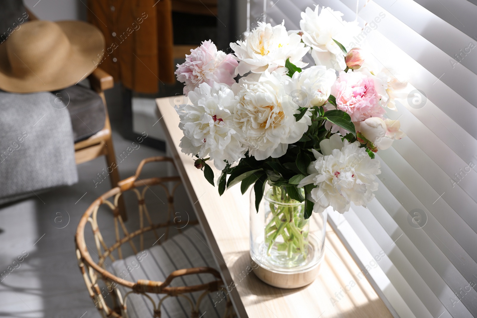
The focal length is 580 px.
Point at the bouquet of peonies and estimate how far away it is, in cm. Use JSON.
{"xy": [290, 113], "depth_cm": 94.4}
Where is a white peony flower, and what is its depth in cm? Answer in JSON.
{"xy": [267, 116], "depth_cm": 93.6}
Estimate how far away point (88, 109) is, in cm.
193.1
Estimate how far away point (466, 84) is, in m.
1.019
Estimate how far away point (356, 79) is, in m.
0.962
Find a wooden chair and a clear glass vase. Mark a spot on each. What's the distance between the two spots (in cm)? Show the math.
Wooden chair: pixel (103, 135), depth ≈ 199.8 cm
Clear glass vase: pixel (285, 233), depth ≈ 116.2 cm
Difference across the image ≈ 60.8 cm
Depth difference = 199.8 − 116.2 = 83.6 cm
Total distance = √(difference across the image² + depth difference²) = √(60.8² + 83.6²) = 103.4 cm
